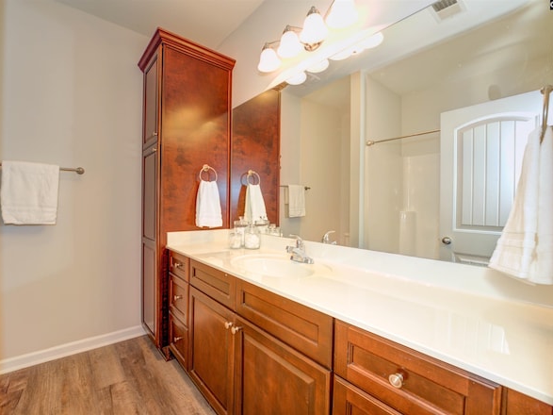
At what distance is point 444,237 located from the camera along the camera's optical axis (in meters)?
1.03

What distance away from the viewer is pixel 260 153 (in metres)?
1.93

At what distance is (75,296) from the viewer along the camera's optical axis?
75.8 inches

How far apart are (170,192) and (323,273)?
126 centimetres

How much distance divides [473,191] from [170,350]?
2.00 metres

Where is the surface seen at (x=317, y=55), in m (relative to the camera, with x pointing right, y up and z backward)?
(0.23, 0.86, -1.48)

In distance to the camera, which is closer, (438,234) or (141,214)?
(438,234)

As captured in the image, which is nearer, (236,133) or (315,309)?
(315,309)

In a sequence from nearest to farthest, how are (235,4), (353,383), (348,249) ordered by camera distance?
(353,383) < (348,249) < (235,4)

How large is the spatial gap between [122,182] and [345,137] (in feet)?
5.88

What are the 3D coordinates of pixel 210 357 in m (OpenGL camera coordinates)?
(-0.34, -0.77, -1.32)

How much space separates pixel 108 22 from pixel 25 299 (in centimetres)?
217

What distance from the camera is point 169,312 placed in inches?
72.9

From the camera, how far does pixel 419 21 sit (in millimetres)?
1095

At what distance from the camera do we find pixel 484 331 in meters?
0.68

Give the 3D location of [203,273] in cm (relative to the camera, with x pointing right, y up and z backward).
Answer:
(-40, -36, -140)

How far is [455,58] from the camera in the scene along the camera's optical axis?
1020mm

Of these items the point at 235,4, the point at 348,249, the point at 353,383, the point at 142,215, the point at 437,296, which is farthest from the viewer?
the point at 142,215

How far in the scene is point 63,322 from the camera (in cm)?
188

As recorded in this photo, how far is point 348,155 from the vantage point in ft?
4.46

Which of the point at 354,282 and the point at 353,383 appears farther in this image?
the point at 354,282

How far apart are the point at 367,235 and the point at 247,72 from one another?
1524 mm

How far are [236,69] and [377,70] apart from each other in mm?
1250
